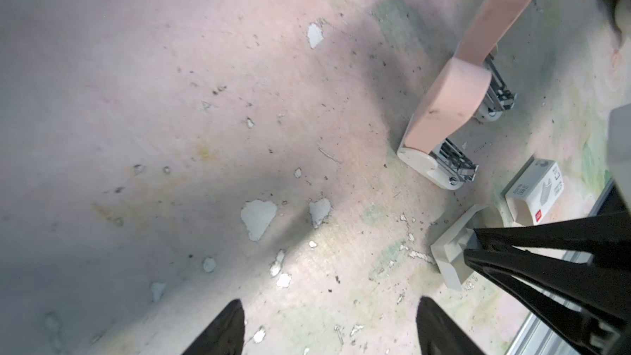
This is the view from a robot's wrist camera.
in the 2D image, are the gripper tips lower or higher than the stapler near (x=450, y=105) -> Lower.
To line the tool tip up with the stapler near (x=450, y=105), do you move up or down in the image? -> Up.
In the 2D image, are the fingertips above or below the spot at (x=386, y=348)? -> Above.
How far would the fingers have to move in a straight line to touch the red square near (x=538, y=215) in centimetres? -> 21.5 cm.
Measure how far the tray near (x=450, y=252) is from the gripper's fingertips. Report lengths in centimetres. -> 11.8 cm.
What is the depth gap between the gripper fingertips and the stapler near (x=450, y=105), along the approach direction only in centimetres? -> 3.3 cm.
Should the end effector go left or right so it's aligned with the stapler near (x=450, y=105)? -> Right.
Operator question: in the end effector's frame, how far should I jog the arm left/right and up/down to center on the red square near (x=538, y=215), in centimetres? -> 18.4 cm right, 3.6 cm down.
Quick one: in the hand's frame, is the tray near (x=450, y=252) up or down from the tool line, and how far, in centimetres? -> 3.8 cm down.
